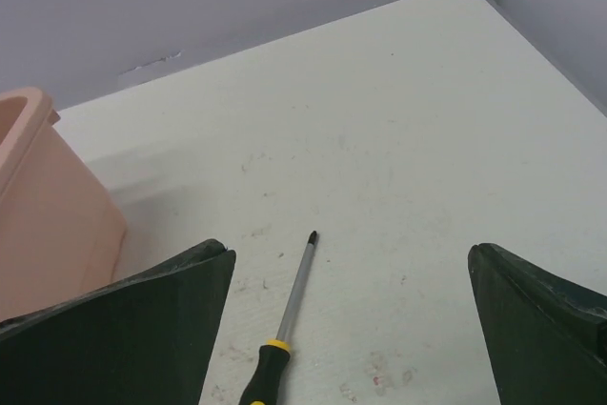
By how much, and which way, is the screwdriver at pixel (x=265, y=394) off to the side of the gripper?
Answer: left 54 mm
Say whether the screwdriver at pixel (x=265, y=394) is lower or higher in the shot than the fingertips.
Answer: lower
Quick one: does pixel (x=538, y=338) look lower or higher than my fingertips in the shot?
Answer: lower
